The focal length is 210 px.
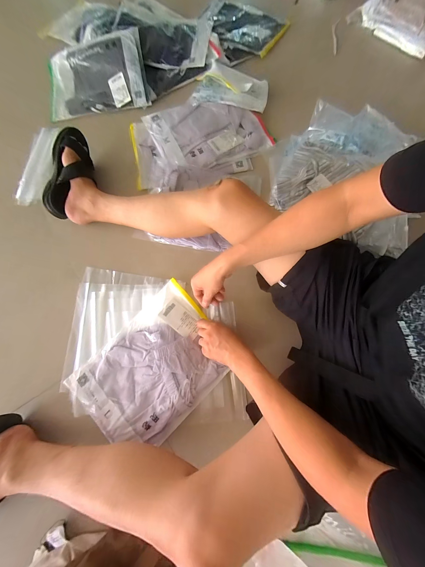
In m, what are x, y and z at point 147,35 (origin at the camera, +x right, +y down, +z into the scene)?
(-0.245, -0.929, 0.771)

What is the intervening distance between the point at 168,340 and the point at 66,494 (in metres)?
0.351

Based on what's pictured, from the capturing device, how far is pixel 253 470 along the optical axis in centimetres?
35.5

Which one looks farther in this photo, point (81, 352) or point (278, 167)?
point (278, 167)

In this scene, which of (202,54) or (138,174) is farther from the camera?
(202,54)

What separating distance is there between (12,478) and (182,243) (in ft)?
2.204

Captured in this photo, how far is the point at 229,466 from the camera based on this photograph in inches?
14.39

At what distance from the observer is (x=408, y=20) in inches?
32.67

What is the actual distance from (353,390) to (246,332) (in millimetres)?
274

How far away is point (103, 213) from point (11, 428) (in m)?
0.596

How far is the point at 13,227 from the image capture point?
27.11 inches

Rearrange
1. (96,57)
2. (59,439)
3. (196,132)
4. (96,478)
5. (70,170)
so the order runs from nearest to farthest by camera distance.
(96,478)
(59,439)
(70,170)
(196,132)
(96,57)

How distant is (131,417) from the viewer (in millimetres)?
519

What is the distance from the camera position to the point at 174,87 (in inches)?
31.09

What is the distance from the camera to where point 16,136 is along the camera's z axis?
1164 mm

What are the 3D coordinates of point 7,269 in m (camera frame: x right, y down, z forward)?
(-0.663, -0.045, 0.665)

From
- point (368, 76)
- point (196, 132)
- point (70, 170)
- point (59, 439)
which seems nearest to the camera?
point (59, 439)

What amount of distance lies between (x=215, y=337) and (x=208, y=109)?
78.0 cm

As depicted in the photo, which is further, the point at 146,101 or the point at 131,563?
the point at 146,101

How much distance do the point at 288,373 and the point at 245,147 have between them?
2.374ft

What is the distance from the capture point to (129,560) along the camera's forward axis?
1.453 feet

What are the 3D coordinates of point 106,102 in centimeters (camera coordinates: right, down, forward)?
(-41.0, -70.2, 79.8)

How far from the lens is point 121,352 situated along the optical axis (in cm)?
56.3
